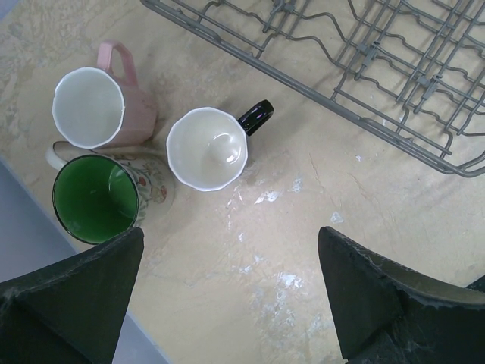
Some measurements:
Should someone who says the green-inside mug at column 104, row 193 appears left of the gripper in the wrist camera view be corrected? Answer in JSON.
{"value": "no"}
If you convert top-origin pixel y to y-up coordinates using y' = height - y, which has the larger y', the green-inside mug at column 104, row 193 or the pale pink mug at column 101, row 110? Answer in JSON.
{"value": "the pale pink mug"}
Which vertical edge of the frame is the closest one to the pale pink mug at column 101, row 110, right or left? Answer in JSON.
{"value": "left"}
